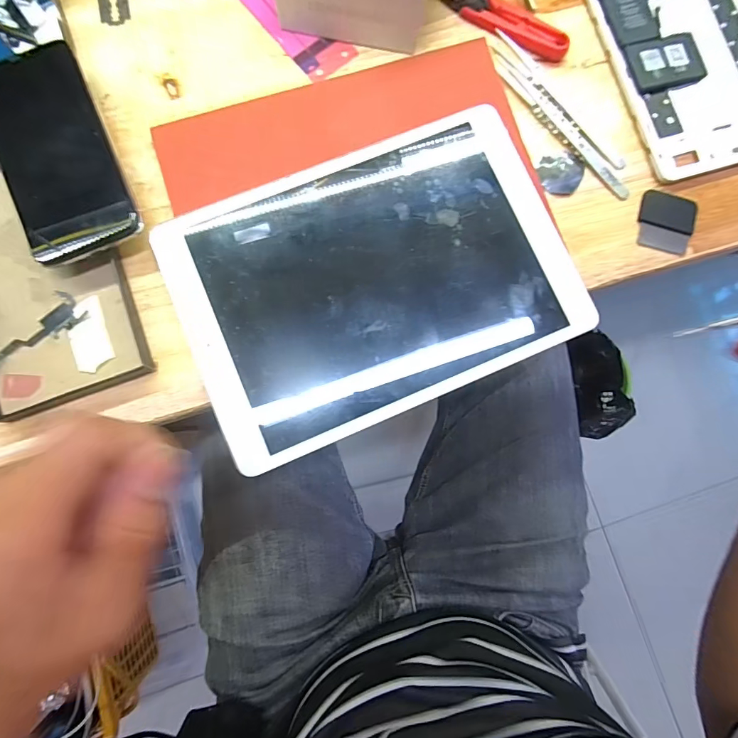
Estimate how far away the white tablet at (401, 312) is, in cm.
25.6
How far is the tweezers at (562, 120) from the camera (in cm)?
28.3
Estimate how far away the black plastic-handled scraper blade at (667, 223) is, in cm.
28.0
